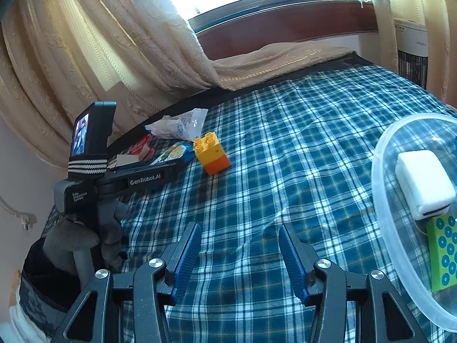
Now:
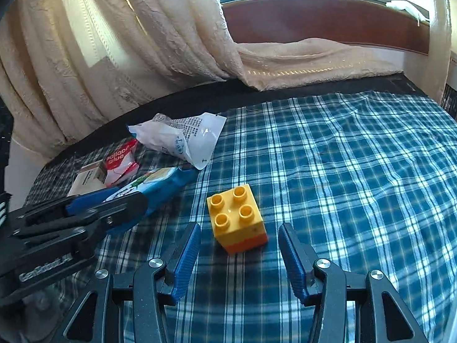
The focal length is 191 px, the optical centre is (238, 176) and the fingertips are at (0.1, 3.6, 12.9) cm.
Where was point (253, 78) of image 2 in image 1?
[227, 83]
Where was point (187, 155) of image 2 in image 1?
[185, 135]
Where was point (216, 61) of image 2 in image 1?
[200, 75]
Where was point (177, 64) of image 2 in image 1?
[173, 82]
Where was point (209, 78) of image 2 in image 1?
[198, 89]
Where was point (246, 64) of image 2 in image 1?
[220, 74]
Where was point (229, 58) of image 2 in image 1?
[207, 72]
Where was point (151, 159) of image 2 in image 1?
[162, 145]
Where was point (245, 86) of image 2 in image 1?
[222, 89]
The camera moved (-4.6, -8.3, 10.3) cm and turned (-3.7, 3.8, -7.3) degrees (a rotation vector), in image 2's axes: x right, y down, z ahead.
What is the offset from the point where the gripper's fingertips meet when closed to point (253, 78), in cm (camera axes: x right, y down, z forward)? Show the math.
In image 1: (227, 83)
Lens distortion: too large to triangulate
Estimated depth ~ 27.3 cm
Right of the camera ~ 2.3 cm
Down from the camera ~ -15.4 cm
Offset = (right, down, depth) - fingertips = (2.3, -15.4, 27.3) - (0.1, 3.6, 12.9) = (2.2, -19.0, 14.4) cm
If I closed now, would that point be between the fingertips? no
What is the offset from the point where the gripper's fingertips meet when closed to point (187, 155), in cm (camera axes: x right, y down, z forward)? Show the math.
In image 1: (185, 135)
Lens distortion: too large to triangulate
Estimated depth ~ 20.6 cm
Right of the camera ~ -5.7 cm
Down from the camera ~ -2.3 cm
Offset = (right, down, depth) - fingertips = (-5.7, -2.3, 20.6) - (0.1, 3.6, 12.9) = (-5.8, -5.9, 7.7) cm
If I closed now, would that point be between the fingertips? no
